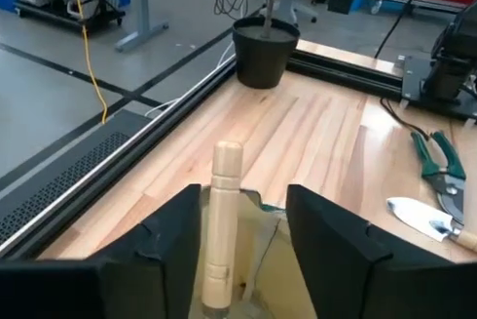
Along the camera's viewing axis, the wooden tool handle near x=469, y=240 is 34.3 cm out.
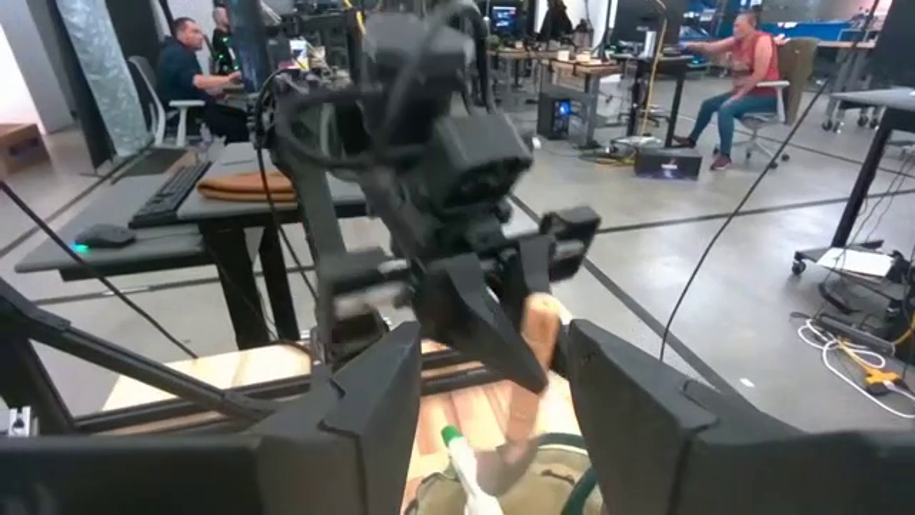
Along the camera's viewing axis, the bag near x=554, y=491 is 43.6 cm out.
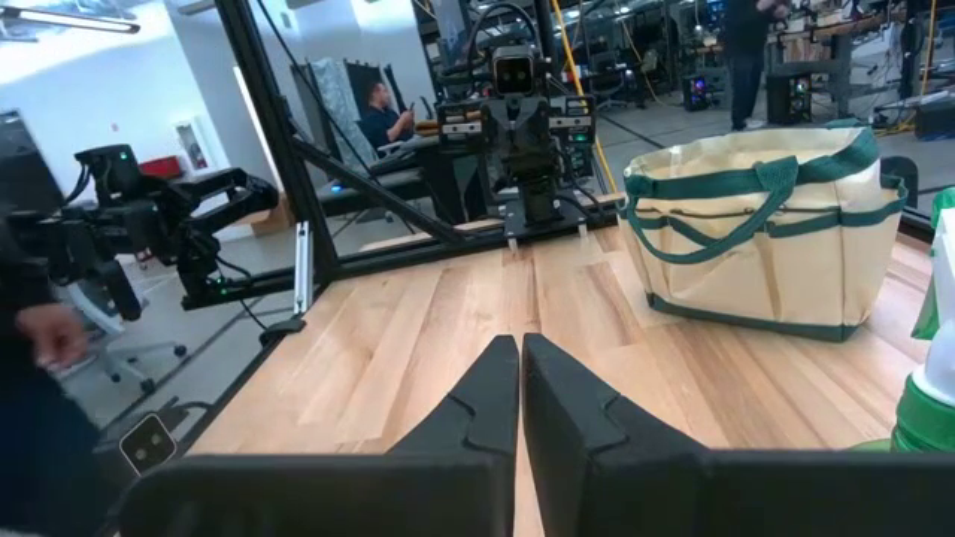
Along the camera's viewing axis, the bag near x=764, y=209 is 34.0 cm out.
